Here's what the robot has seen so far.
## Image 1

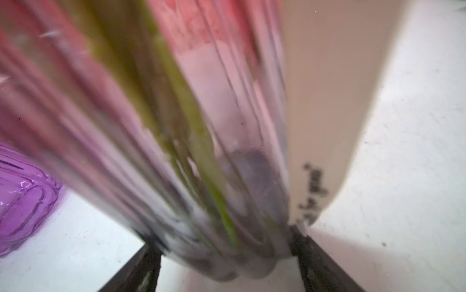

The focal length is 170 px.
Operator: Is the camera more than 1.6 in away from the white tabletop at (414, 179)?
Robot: Yes
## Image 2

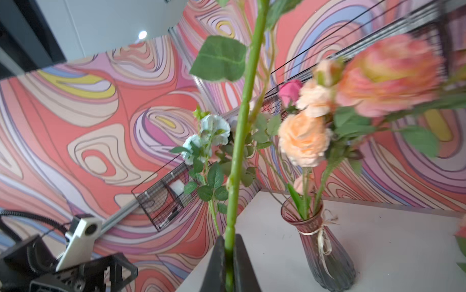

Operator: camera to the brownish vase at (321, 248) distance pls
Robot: Maybe 14.9 in.
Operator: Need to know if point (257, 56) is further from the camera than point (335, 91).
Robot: No
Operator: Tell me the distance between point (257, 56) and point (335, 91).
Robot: Roughly 6.4 in in a straight line.
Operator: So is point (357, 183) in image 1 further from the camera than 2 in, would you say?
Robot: Yes
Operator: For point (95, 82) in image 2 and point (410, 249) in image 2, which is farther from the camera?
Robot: Point (95, 82) in image 2 is further.
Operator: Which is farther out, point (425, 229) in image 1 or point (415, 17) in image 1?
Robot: Point (415, 17) in image 1 is the farther one.
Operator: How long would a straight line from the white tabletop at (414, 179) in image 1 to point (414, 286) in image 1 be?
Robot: The distance is about 2.1 in.
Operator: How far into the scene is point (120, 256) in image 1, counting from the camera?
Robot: Its depth is about 4.9 in.
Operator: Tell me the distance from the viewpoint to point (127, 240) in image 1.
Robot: Approximately 5.2 in.
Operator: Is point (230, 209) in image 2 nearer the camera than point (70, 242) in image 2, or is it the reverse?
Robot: Point (230, 209) in image 2 is nearer.
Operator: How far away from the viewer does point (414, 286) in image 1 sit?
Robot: That's 3.2 in.
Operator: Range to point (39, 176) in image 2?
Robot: Depth: 21.9 in.
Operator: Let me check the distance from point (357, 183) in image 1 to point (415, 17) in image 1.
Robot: That's roughly 7.8 in.
